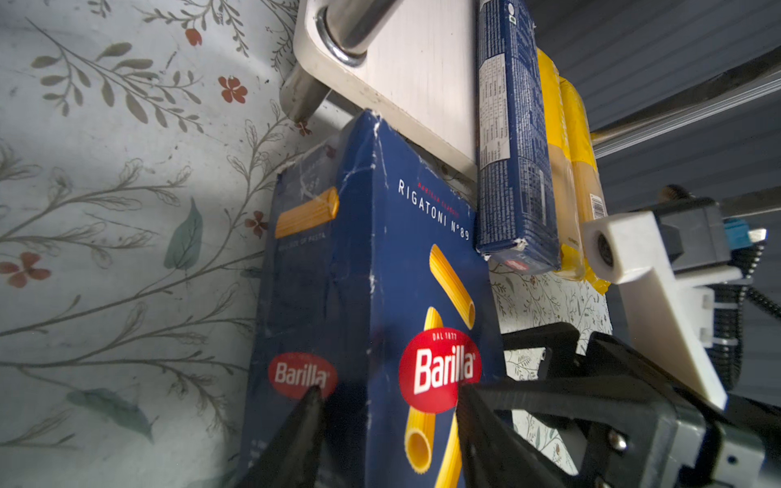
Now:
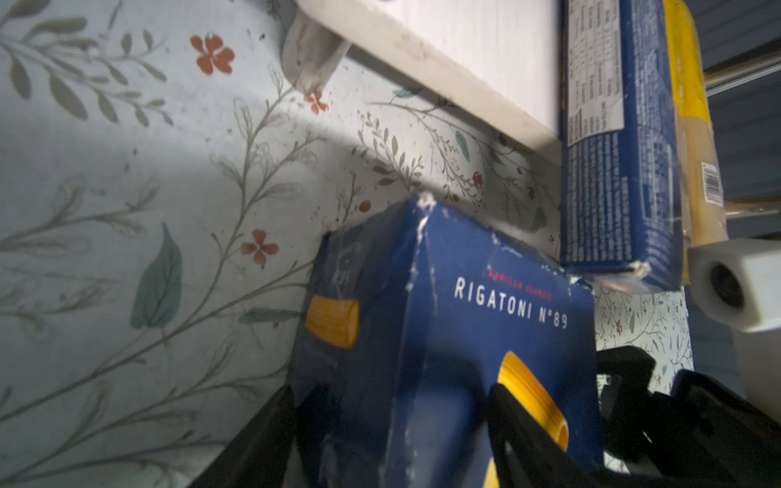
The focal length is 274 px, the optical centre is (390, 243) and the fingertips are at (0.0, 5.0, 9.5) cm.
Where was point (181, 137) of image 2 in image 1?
[208, 141]
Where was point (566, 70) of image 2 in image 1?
[478, 121]
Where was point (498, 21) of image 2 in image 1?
[429, 87]
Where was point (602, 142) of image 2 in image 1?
[498, 166]
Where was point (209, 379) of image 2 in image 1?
[216, 313]
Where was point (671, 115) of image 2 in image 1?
[544, 153]
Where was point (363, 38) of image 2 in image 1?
[339, 88]
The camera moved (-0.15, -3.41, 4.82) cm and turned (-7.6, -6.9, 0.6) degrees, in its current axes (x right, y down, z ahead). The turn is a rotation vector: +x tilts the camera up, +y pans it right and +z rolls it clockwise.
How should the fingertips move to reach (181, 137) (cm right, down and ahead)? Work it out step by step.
Same point in image 1: (208, 141)
Lens distortion: small
With the camera's turn undone = (208, 141) rotated by (7.6, 6.9, -0.6) degrees = (242, 108)
Shift in x = 242 - 181 = 61 px
Pixels from centre = 242 - 390 = -148 px
Depth = (focal length * move right - pixels from centre * move ahead) / shift = (274 * (-0.15) - (-148) * 4.82) / 61 = (-41.1 - (-713.36)) / 61 = 672.26 / 61 = 11.0 cm
Right of the camera ~ -8.4 cm
Down from the camera ~ -4.0 cm
From the fingertips = (right, down, depth) - fingertips = (-8.4, -4.0, 11.0) - (0.0, 5.0, 9.5) = (-8.4, -9.0, 1.5) cm
Between the fingers? no
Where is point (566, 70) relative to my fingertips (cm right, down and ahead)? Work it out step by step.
Same point in image 1: (478, 121)
Lens distortion: small
With the camera's turn undone = (478, 121) rotated by (7.6, 6.9, -0.6) degrees = (523, 65)
Shift in x = 523 - 566 = -43 px
Pixels from centre = 523 - 390 = 133 px
Depth = (focal length * move right - pixels from centre * move ahead) / shift = (274 * (-0.15) - 133 * 4.82) / (-43) = (-41.1 - 641.06) / (-43) = -682.16 / (-43) = 15.9 cm
Right of the camera ~ 10.3 cm
Down from the camera ~ -9.5 cm
From the fingertips = (right, down, depth) - fingertips = (10.3, -9.5, 15.9) - (0.0, 5.0, 9.5) = (10.3, -14.5, 6.4) cm
Between the fingers? no
